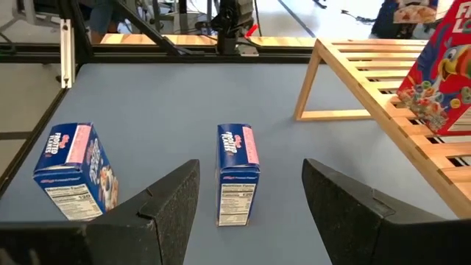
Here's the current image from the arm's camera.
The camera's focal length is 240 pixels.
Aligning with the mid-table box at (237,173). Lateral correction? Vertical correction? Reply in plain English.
0.3 in to the left and 2.8 in down to line up with the mid-table box.
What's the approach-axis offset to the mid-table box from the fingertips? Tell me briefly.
It's 4.6 in.
